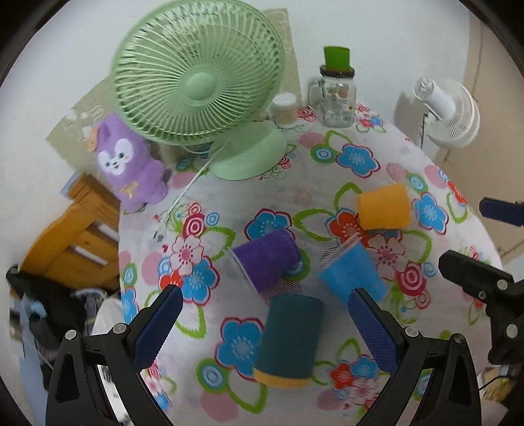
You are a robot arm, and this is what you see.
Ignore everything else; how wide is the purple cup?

2.8 in

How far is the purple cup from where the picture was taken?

9.1 in

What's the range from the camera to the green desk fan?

5.9 in

